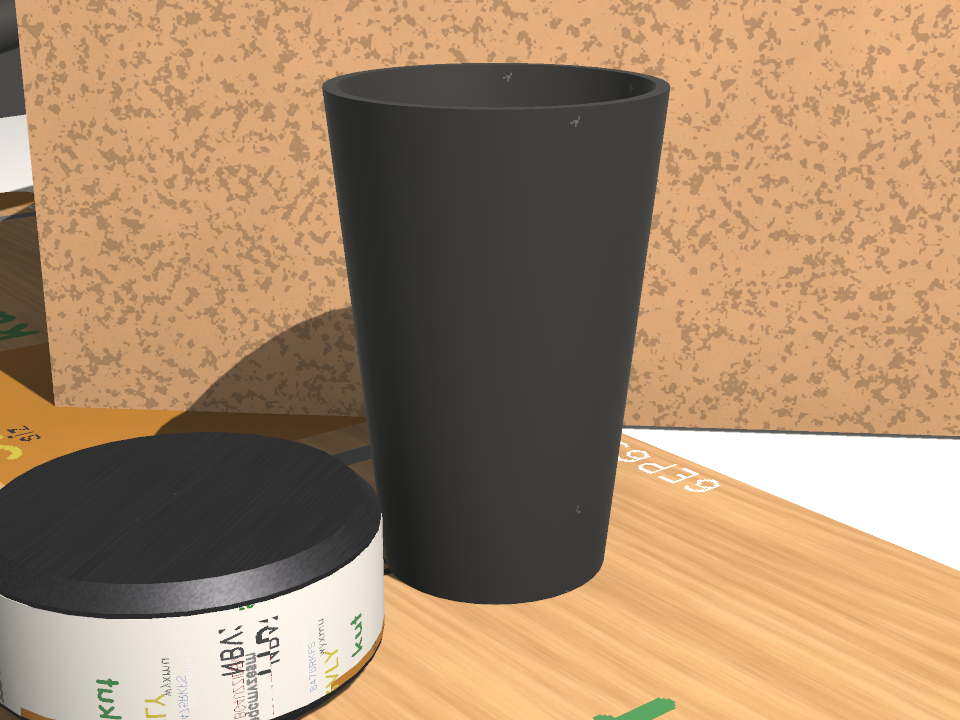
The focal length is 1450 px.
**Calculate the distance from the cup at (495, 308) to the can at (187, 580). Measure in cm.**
8.4cm.

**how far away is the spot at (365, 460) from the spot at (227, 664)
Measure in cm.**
14.8cm.

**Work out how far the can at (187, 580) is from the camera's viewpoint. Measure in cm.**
26.6cm.

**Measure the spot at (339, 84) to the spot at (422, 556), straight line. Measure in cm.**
10.8cm.

